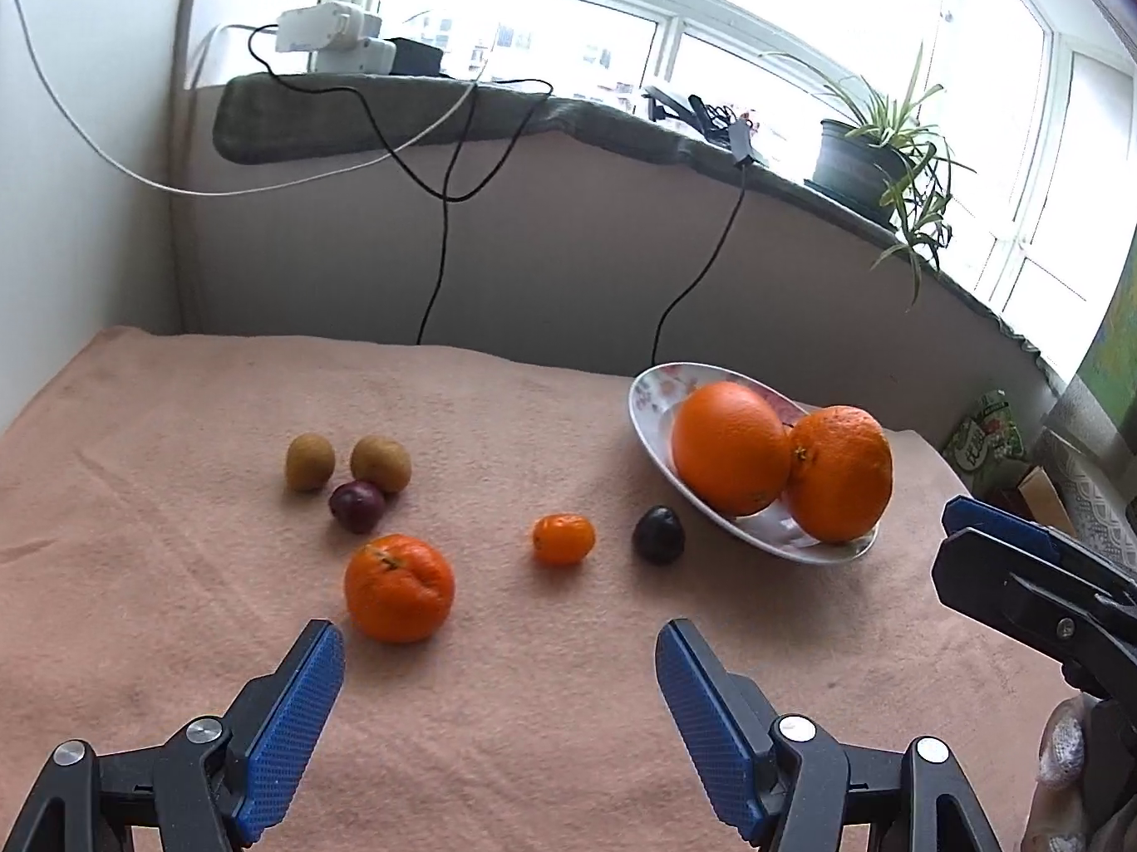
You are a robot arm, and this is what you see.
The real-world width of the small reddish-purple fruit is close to 24 millimeters.
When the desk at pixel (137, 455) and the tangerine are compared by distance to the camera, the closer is the tangerine.
